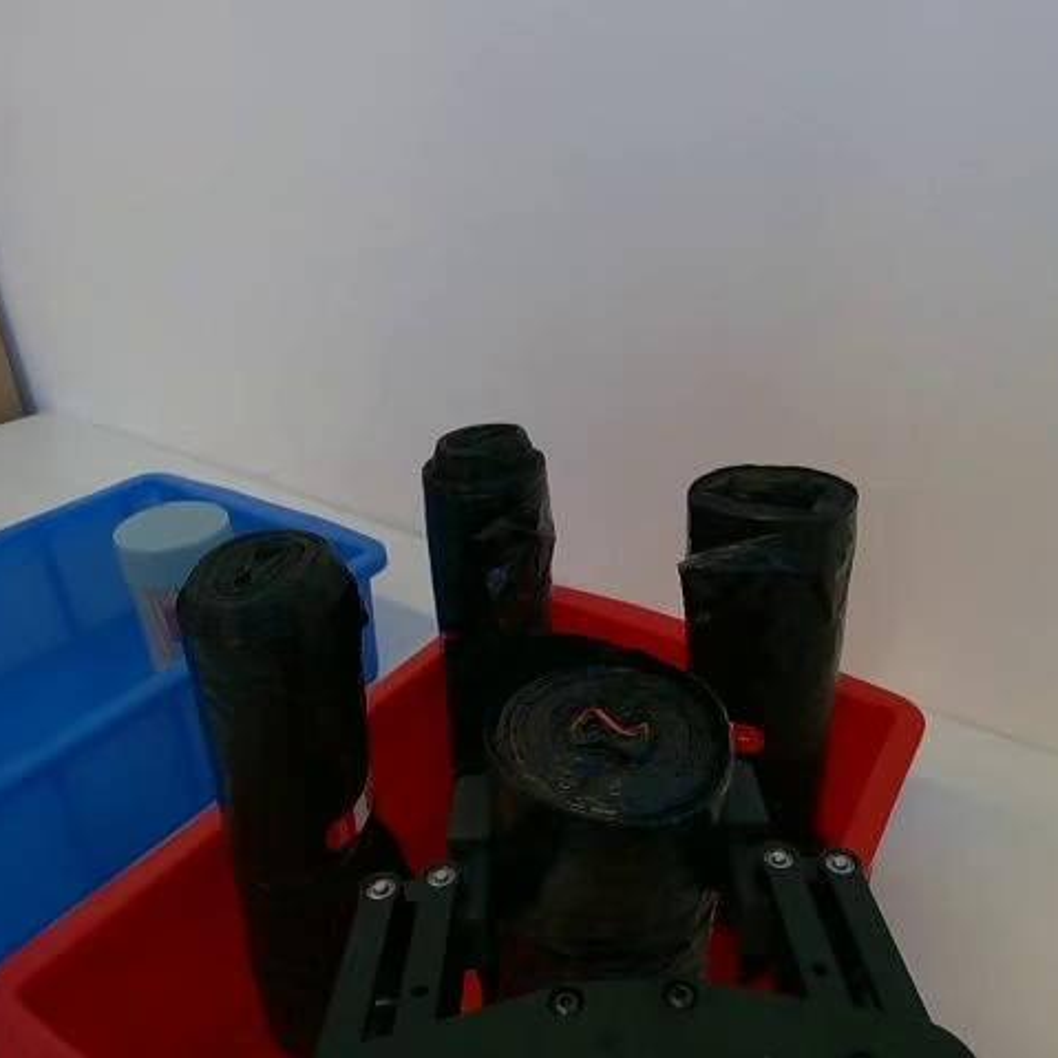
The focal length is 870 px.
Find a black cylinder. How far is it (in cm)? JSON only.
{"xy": [270, 608], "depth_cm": 19.3}
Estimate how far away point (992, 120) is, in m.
0.304
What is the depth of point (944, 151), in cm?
31.6
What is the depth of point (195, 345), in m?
0.613
